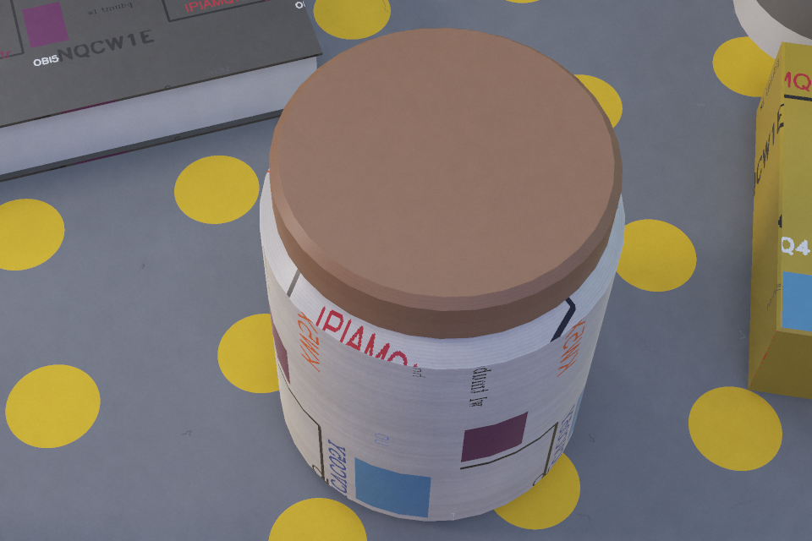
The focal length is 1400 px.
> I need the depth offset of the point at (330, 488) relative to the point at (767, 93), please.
Looks like -5.5cm.
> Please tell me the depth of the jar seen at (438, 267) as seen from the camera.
Somewhere near 27.8cm.
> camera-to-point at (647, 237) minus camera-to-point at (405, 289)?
The point at (647, 237) is farther by 13.7cm.
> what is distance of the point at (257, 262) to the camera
40.4cm from the camera.
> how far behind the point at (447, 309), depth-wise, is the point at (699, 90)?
The gap is 16.8cm.
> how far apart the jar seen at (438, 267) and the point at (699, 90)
I get 19.5cm.
